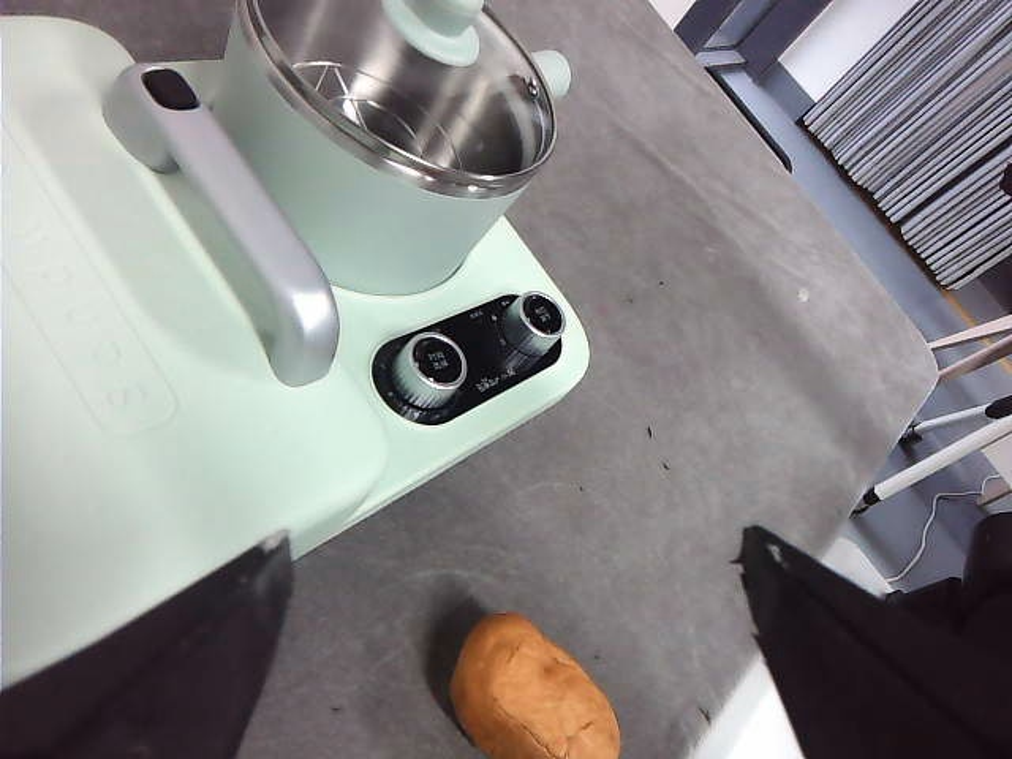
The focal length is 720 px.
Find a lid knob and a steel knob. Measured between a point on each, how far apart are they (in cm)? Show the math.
Lid knob: pixel (437, 27), depth ~ 32.2 cm
Steel knob: pixel (430, 364), depth ~ 35.3 cm
Gap in the image plane ~ 15.0 cm
Depth gap = 35.3 - 32.2 = 3.1 cm
Total distance = sqrt(gap in the image plane**2 + depth gap**2) = sqrt(15.0**2 + 3.1**2) = 15.3 cm
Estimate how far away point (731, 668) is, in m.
0.45
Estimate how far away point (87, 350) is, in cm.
25.3
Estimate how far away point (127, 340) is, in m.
0.26
